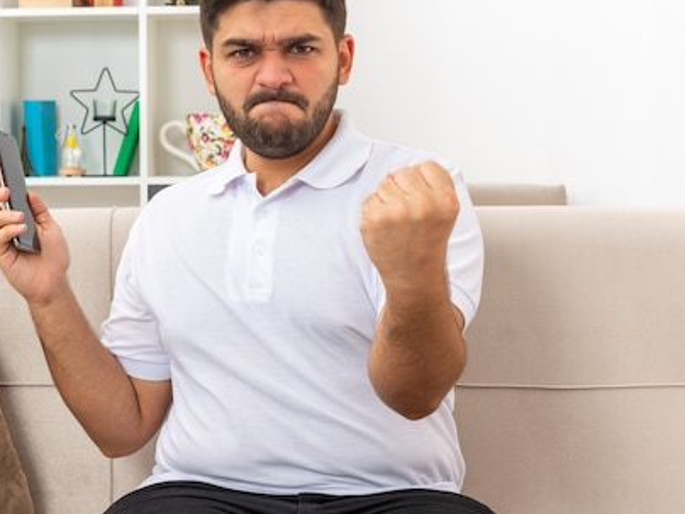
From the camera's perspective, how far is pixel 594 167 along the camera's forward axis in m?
3.69

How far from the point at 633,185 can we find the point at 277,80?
2340mm

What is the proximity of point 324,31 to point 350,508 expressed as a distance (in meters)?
0.60

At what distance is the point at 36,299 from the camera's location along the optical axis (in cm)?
151

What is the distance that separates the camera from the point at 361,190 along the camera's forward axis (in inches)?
60.3

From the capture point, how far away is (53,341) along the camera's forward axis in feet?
4.98

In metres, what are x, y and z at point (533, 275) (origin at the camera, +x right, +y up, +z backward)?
(0.26, -0.03, -1.72)

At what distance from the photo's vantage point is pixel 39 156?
352 centimetres

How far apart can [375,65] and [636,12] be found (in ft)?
2.53

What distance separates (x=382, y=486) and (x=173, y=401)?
12.2 inches

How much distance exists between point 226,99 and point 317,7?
0.17 meters

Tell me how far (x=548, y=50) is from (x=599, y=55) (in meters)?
0.15

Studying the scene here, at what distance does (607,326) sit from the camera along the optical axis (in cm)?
172

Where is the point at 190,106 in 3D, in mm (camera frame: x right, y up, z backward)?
(-454, 452, -3663)

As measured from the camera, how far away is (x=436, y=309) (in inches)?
49.9

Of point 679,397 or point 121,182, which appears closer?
point 679,397

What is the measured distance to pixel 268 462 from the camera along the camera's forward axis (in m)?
1.44

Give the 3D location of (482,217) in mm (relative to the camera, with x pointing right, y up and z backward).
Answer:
(196, 55, -1743)

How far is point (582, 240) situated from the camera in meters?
1.73

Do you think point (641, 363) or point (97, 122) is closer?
point (641, 363)

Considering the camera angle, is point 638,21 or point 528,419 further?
point 638,21
